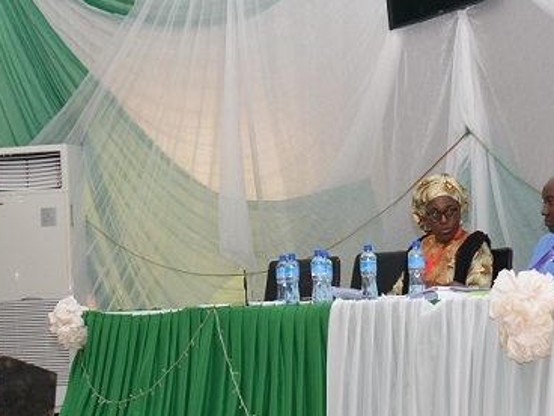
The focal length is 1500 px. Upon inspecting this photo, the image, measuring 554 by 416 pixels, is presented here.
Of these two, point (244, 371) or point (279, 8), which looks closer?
point (244, 371)

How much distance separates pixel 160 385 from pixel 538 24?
248 cm

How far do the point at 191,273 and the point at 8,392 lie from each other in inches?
42.4

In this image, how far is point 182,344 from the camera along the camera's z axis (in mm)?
4632

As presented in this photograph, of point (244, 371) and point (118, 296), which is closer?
point (244, 371)

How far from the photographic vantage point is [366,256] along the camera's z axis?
4.75 metres

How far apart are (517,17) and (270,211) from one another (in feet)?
5.04

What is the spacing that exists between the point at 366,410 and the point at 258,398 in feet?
1.62

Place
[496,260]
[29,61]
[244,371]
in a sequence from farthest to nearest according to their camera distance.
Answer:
[29,61] > [496,260] > [244,371]

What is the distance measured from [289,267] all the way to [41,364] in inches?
157

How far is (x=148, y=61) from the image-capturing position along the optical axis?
24.6 feet

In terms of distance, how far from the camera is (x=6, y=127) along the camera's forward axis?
8719 mm

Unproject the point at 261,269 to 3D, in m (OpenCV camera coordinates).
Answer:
(-0.08, 0.29, 7.17)

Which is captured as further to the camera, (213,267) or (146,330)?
(213,267)

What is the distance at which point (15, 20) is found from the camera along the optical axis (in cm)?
843

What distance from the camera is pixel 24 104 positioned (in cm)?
859

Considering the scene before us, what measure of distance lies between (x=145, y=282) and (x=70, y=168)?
0.98m

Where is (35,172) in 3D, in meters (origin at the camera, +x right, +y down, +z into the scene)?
(-1.35, -0.20, 8.46)

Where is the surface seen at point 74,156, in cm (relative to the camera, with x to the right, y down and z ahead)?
(-112, -29, 840)

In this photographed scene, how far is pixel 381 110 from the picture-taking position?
6.83 metres

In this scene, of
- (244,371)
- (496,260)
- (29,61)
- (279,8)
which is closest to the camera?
(244,371)

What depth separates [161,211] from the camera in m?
7.64

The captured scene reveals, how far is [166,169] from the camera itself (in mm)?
7600
